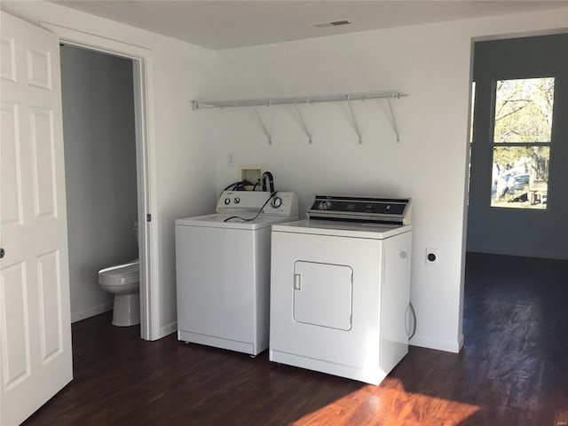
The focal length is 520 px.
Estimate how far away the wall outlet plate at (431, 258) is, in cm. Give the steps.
Edge pixels: (431, 248), (431, 265)
Actual size ≈ 11.6 cm
Size in the image = 265 − 248 = 17 px
Depth = focal length × actual size / size in the image = 520 × 11.6 / 17 = 354.8 cm
